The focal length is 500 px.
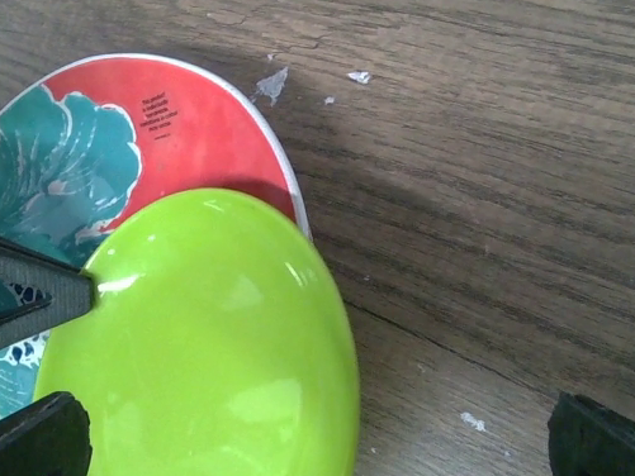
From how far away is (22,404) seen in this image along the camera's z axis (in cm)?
22.2

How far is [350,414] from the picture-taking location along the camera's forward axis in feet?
0.465

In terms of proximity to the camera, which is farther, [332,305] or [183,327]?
[183,327]

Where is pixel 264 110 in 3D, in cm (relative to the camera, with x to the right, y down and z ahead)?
(-2.5, -6.0, 23.2)

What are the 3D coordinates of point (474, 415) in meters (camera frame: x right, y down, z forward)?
(0.057, 0.064, 0.177)

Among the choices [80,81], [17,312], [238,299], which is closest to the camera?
[238,299]

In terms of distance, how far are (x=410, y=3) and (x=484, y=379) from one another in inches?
6.29

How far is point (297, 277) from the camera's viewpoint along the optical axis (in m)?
0.163

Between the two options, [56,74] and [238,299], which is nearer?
[238,299]

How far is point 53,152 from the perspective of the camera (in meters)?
0.239

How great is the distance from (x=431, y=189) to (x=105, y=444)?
6.52 inches

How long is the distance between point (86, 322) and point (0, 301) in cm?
6.3

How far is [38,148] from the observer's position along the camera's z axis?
0.789 feet

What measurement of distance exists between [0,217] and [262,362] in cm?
16.8

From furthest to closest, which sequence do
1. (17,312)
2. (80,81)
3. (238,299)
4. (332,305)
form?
(80,81) > (17,312) > (238,299) > (332,305)

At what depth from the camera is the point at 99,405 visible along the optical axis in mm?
199

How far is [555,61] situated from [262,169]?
0.119 metres

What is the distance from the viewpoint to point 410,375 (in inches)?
7.37

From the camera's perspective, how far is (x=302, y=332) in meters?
0.162

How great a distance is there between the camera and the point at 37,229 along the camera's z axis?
0.785 ft

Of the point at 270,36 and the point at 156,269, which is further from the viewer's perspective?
the point at 270,36

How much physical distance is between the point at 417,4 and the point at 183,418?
0.642 ft

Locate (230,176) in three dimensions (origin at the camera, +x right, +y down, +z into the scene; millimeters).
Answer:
(-35, -25, 198)
